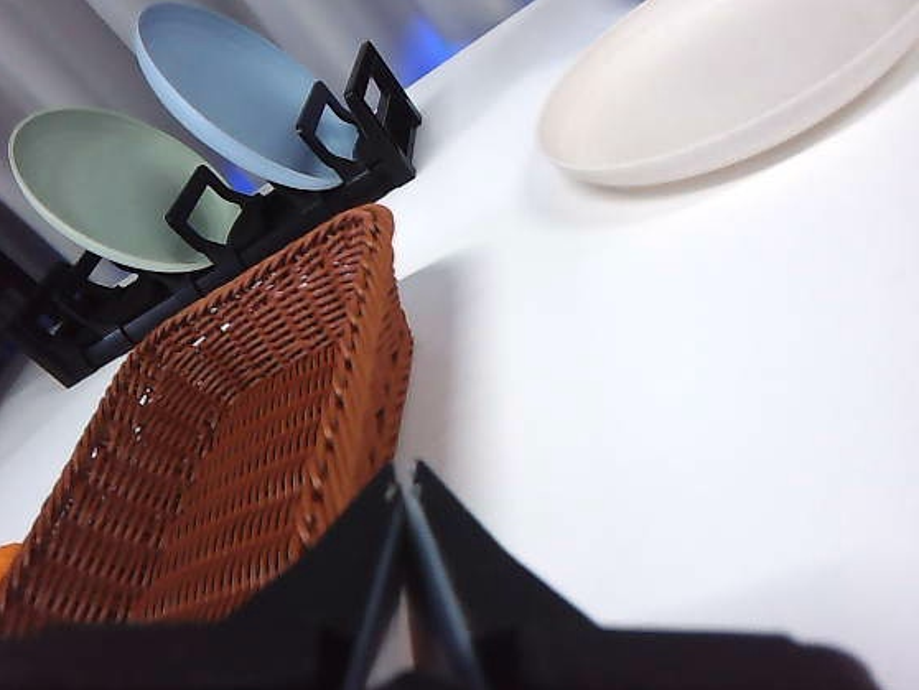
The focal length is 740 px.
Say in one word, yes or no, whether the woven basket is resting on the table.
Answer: Yes
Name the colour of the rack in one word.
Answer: Black
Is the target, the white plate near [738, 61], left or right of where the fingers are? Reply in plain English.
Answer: To line up with the white plate near [738, 61], the gripper must shift right.
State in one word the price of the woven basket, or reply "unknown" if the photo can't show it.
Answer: Unknown
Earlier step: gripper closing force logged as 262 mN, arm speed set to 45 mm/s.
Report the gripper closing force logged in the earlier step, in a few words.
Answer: 262 mN
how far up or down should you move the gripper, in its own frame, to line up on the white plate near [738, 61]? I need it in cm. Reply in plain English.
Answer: To line the gripper up with the white plate near [738, 61] in its own frame, it must move 6.6 cm up.
